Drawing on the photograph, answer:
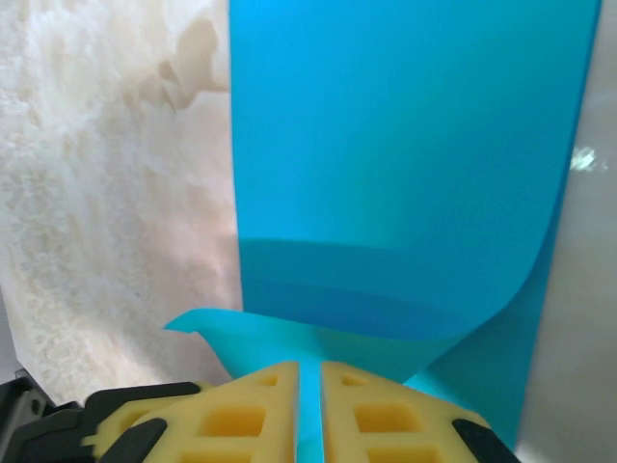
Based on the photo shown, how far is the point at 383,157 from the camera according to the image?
0.096 m

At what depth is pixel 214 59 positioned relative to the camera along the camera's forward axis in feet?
0.427

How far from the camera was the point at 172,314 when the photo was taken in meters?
0.185

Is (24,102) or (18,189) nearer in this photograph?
(24,102)

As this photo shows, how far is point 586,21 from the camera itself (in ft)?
0.213

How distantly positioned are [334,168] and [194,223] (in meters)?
0.076

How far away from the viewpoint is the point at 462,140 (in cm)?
8.2

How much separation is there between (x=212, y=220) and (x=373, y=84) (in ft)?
0.272

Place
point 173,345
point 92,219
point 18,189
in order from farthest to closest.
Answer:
point 18,189, point 92,219, point 173,345

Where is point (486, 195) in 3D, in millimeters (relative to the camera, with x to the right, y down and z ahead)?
(38, -9, 81)

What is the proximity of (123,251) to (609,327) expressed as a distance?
0.695 ft

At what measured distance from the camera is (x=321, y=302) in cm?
11.8

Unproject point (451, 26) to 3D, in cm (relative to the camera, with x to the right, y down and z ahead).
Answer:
(3.0, -4.4, 7.9)

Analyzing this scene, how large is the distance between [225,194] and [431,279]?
0.267ft

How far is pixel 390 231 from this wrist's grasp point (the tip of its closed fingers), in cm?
4.2

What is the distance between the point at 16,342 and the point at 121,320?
0.387 m

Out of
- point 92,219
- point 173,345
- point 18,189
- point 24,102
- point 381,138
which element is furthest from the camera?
point 18,189

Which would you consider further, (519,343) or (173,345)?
(173,345)

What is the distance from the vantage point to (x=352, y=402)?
0.069 metres

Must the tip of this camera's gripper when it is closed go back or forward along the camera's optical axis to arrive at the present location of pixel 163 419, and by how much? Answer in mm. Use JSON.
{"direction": "back", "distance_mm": 30}

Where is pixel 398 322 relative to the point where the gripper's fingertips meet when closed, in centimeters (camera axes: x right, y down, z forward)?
(2.3, -1.2, 0.8)

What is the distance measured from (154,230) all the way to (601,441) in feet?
0.572

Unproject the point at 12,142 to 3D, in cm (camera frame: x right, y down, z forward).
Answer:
(-25.7, -8.1, 32.4)

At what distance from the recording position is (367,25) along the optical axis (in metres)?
0.091

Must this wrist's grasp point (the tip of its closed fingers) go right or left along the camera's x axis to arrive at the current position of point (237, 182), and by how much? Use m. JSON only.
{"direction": "left", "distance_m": 0.026}

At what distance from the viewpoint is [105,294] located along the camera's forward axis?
0.792 feet
